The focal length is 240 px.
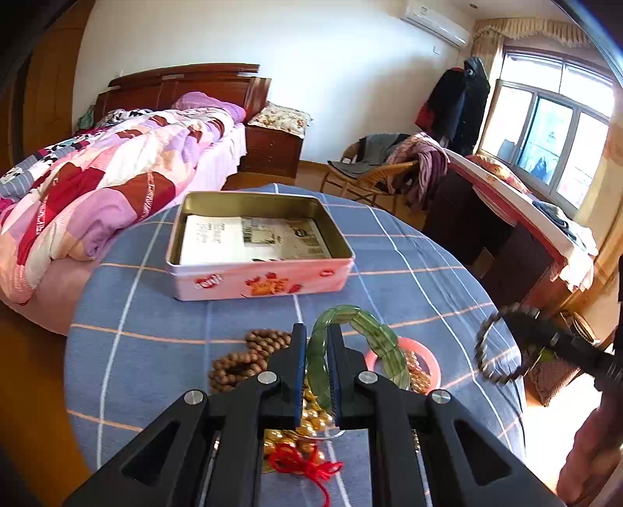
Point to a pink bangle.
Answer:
(423,361)

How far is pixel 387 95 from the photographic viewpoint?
1969 mm

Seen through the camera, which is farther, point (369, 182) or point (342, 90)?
point (342, 90)

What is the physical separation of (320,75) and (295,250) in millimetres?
2397

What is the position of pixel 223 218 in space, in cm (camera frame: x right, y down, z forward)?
(-13.3, -7.5, 33.0)

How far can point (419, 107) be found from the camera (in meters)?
2.05

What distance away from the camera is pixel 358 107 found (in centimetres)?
205.9

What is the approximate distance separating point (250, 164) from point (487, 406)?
2286 millimetres

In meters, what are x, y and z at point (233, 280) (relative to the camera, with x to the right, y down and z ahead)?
(-0.077, 0.011, 0.220)

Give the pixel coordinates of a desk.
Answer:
[526,218]

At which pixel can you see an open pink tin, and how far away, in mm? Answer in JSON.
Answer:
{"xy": [257, 279], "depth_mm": 228}

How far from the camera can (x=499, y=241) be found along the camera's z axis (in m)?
1.28

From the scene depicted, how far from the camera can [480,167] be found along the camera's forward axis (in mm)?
1113

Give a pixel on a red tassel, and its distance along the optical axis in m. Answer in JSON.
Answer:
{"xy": [304, 464], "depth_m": 0.116}

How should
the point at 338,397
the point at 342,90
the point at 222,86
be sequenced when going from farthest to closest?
the point at 342,90 → the point at 222,86 → the point at 338,397

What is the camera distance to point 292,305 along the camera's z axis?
25.1cm

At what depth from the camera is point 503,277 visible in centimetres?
94.7

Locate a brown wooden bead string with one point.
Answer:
(241,359)

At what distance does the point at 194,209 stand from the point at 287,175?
6.564 ft

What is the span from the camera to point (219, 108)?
4.902ft

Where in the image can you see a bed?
(97, 183)

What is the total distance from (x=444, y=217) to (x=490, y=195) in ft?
1.57

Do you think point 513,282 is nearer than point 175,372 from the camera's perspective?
No
